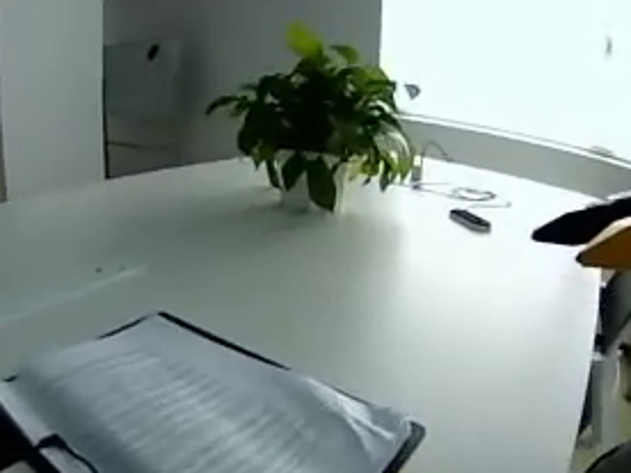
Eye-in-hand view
The estimated depth of point (172, 71) from the camera is three hundred fifteen centimetres.
The camera sees point (213, 213) at a depth of ninety-three centimetres.
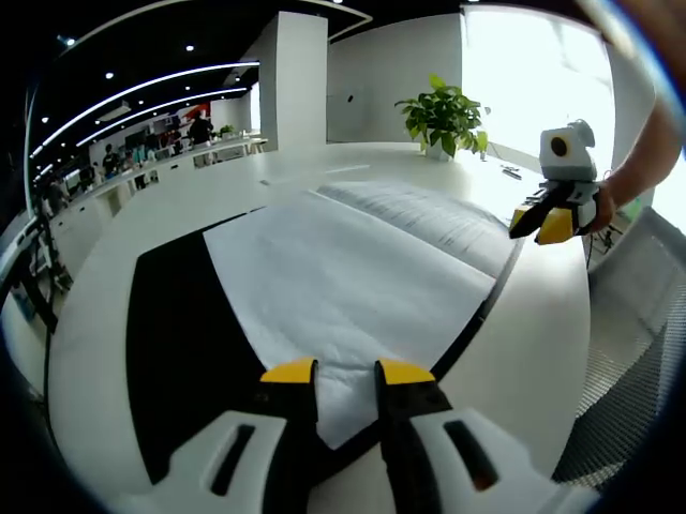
The estimated depth of point (437, 335) from the camera is fourteen centimetres.
The camera sees point (413, 200) at a depth of thirty-two centimetres.
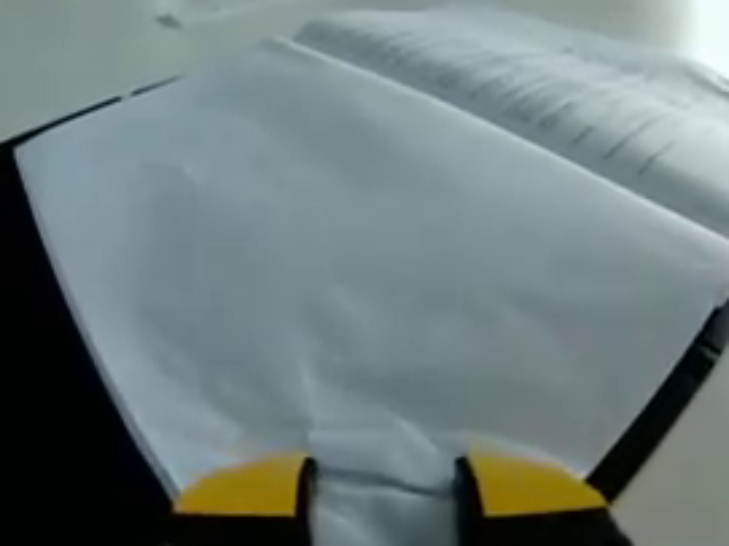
The estimated depth of point (273, 165) from the camera is twenty-three centimetres.
The camera sees point (294, 4) at a depth of forty-six centimetres.
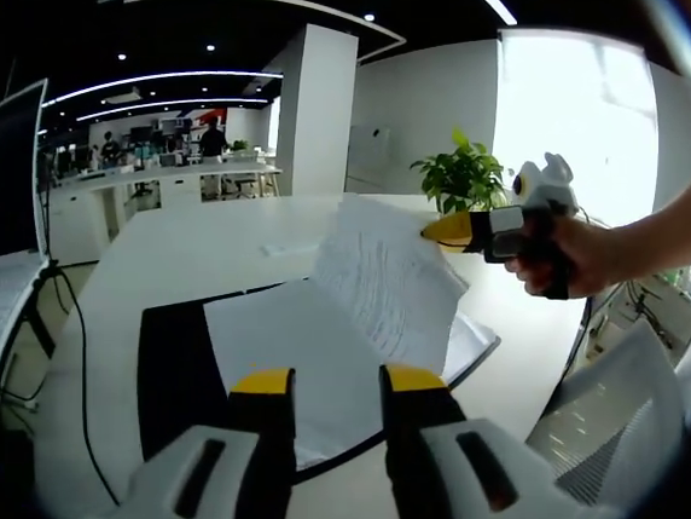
The estimated depth of point (465, 149) from the camera is eighty-three centimetres.
The camera sees point (476, 324) at a depth of thirty-six centimetres.
